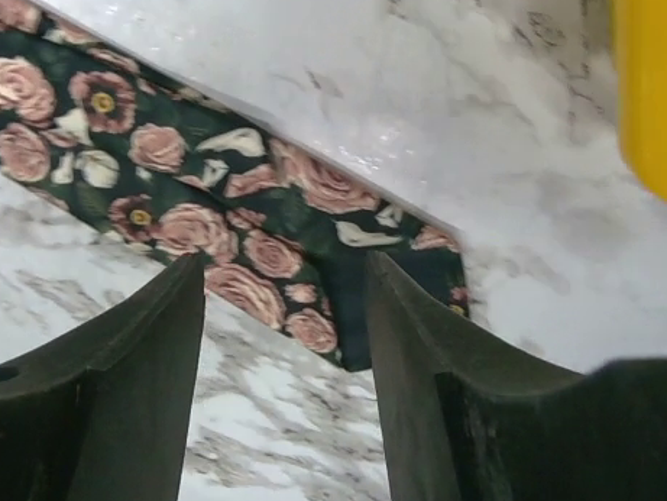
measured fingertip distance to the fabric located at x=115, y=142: 10.1 centimetres
